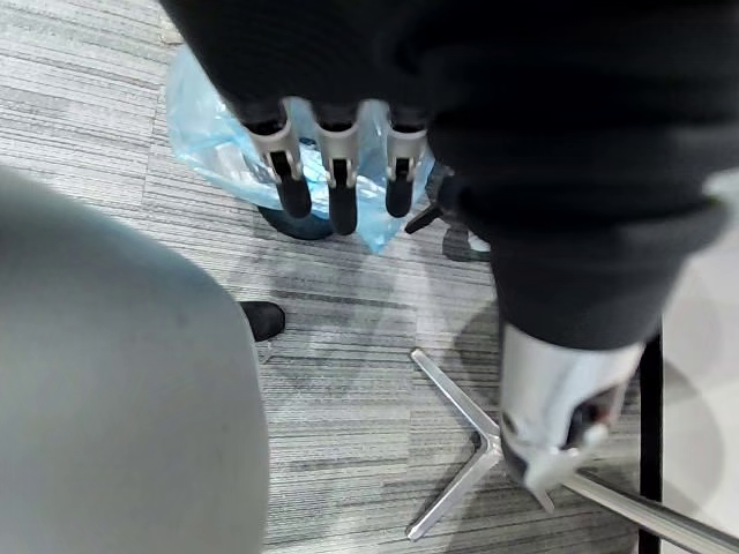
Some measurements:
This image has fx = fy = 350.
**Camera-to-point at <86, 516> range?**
7.7 cm

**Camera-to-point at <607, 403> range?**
6.5 cm

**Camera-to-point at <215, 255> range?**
54.2 cm

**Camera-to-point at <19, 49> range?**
46.8 cm

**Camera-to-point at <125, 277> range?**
10.1 cm

